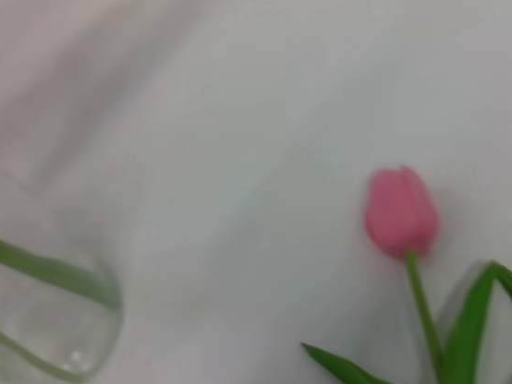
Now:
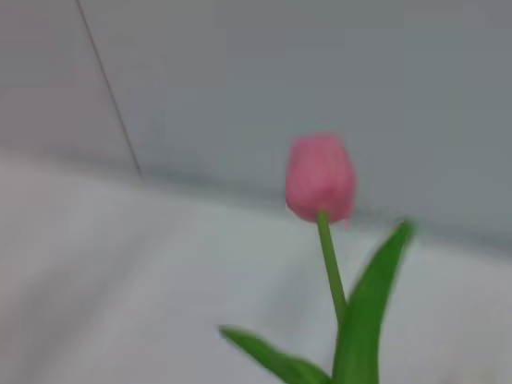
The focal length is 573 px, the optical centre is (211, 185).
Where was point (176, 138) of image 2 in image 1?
out of view
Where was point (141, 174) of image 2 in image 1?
out of view
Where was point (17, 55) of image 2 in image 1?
out of view
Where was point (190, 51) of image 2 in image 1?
out of view
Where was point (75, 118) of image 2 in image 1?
out of view
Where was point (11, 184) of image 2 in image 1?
out of view
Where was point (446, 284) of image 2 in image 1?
out of view
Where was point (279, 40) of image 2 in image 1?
out of view
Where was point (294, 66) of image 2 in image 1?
out of view
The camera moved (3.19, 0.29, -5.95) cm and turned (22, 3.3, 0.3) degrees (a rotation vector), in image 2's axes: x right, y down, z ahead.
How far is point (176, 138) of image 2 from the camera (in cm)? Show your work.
Match in image 1: out of view, so can't triangulate
Estimated depth ≈ 54.1 cm
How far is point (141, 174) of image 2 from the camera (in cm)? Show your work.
Match in image 1: out of view, so can't triangulate
Estimated depth ≈ 60.9 cm
